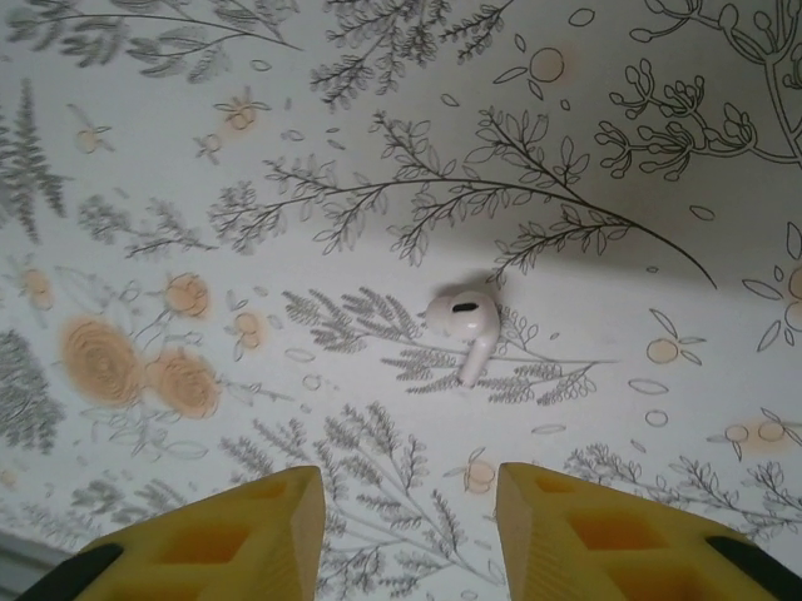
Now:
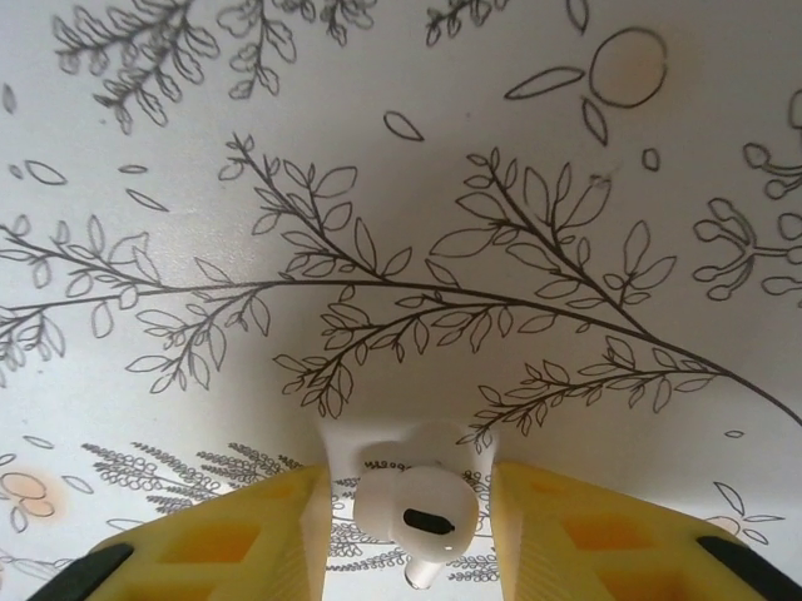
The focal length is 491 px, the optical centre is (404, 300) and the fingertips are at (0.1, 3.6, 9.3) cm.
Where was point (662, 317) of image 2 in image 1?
[589, 190]
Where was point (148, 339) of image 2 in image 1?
[326, 220]
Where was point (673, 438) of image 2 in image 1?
[614, 274]
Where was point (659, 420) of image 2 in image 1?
[603, 260]
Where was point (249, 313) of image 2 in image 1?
[377, 201]
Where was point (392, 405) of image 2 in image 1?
[449, 255]
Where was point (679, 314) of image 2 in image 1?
[598, 188]
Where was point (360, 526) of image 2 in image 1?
[431, 352]
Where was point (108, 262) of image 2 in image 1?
[314, 177]
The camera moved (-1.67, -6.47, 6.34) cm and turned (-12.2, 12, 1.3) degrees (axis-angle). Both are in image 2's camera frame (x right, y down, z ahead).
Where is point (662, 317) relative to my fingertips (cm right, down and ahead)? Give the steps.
In image 1: (589, 190)
Lens distortion: small
With the camera's turn undone = (589, 190) rotated by (12.2, -12, -1.3) degrees = (484, 79)
Disparity in y = 79 - 317 = -238 px
Pixels from centre = 79 - 300 = -221 px
Depth = (focal length × move down - pixels from centre × move ahead) / disparity = (491 × (-6.47) - (-221) × 6.34) / (-238) = (-3176.77 - (-1401.14)) / (-238) = -1775.63 / (-238) = 7.5 cm
Right of the camera = (x - centre x) × depth / focal length = (662 - 404) × 7.5 / 491 = 3.9 cm
Down from the camera = (y - centre y) × depth / focal length = (317 - 300) × 7.5 / 491 = 0.3 cm
From the fingertips = (right, down, depth) - fingertips = (3.9, 0.3, 7.5) - (0.1, 3.6, 9.3) = (3.8, -3.3, -1.8) cm
Between the fingers? no
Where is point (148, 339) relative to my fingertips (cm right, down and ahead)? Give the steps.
In image 1: (326, 220)
Lens distortion: small
With the camera's turn undone = (326, 220) rotated by (12.2, -12, -1.3) degrees = (203, 101)
Disparity in y = 101 - 339 = -238 px
Pixels from centre = 101 - 300 = -199 px
Depth = (focal length × move down - pixels from centre × move ahead) / disparity = (491 × (-6.47) - (-199) × 6.34) / (-238) = (-3176.77 - (-1261.66)) / (-238) = -1915.11 / (-238) = 8.0 cm
Right of the camera = (x - centre x) × depth / focal length = (148 - 404) × 8.0 / 491 = -4.2 cm
Down from the camera = (y - centre y) × depth / focal length = (339 - 300) × 8.0 / 491 = 0.6 cm
From the fingertips = (right, down, depth) - fingertips = (-4.2, 0.6, 8.0) - (0.1, 3.6, 9.3) = (-4.3, -3.0, -1.3) cm
Between the fingers? no
